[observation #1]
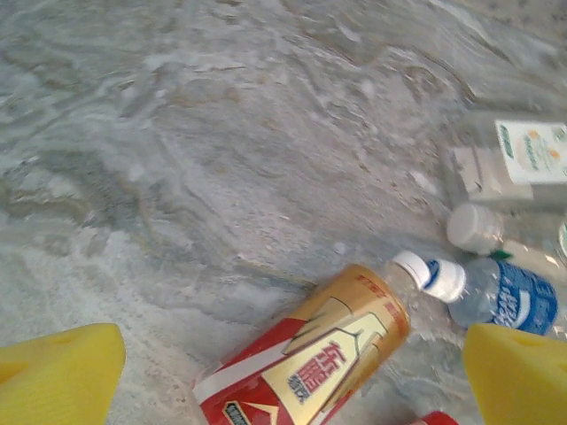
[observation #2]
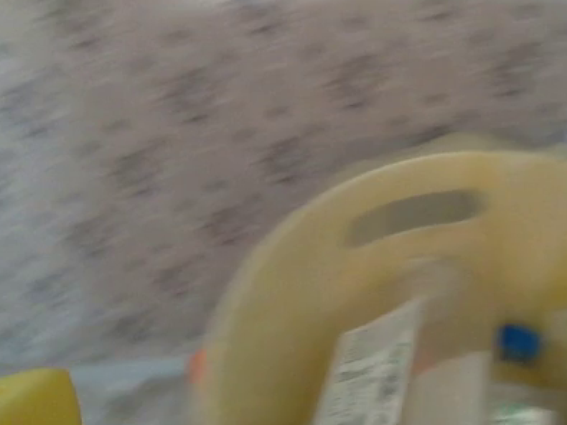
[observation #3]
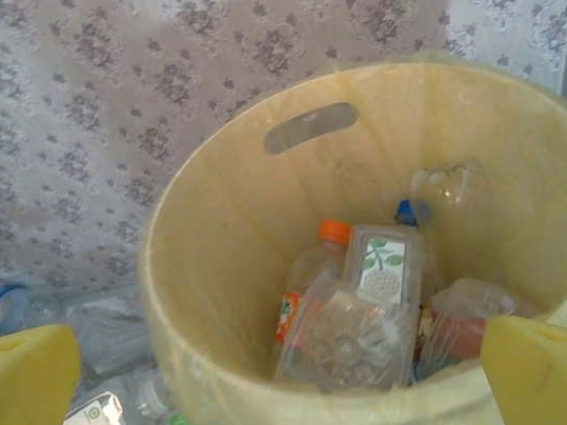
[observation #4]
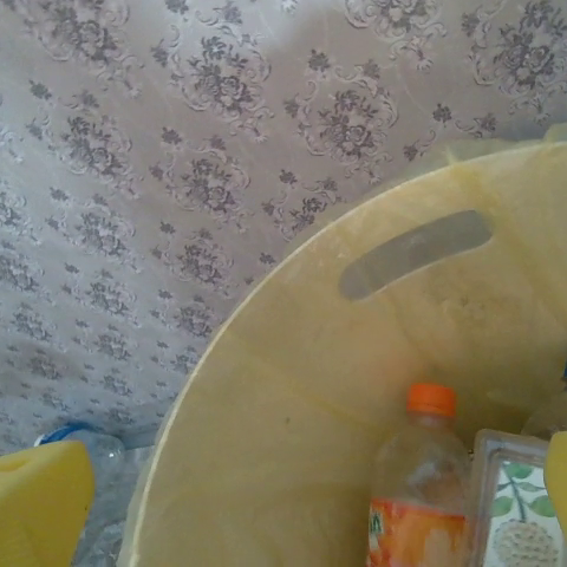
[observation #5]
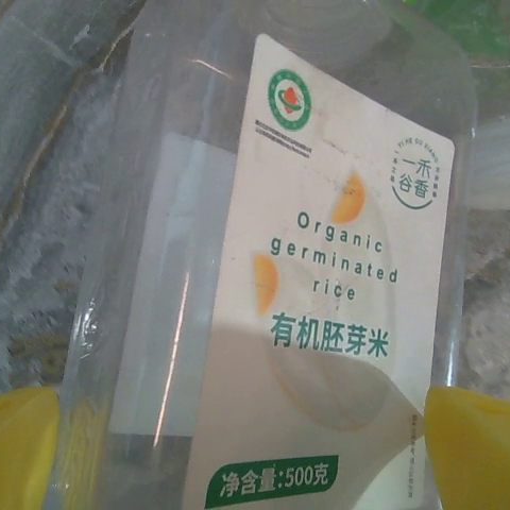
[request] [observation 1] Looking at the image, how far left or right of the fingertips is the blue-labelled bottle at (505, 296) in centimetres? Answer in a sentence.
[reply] The horizontal offset in the image from the tool tip to the blue-labelled bottle at (505, 296) is 15.9 centimetres to the right.
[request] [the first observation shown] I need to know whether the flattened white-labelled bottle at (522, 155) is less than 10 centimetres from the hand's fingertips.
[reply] nope
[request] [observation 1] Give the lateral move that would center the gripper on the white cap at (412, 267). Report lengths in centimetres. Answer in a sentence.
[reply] In the left-right direction, the white cap at (412, 267) is displaced from the claw by 8.9 centimetres to the right.
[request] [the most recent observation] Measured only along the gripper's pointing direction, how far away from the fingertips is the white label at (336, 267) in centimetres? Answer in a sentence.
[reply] The remaining forward travel before the fingers are even with the white label at (336, 267) is 1.9 centimetres.
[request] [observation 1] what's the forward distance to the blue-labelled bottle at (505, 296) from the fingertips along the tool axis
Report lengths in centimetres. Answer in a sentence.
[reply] Along where the gripper points, the separation between its tips and the blue-labelled bottle at (505, 296) is 13.7 centimetres.
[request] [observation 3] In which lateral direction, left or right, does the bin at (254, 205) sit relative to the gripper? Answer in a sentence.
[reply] In the photo, the bin at (254, 205) is found to the left of the gripper.
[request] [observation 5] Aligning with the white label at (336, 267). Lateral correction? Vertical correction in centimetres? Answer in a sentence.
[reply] In its own frame, the gripper should go toward the white label at (336, 267) by 2.2 centimetres to the right and 2.7 centimetres up.
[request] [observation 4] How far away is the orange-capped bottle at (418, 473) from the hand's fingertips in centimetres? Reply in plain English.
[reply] Straight-line range from the fingertips to the orange-capped bottle at (418, 473): 19.2 centimetres.
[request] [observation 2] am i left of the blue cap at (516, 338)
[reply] yep
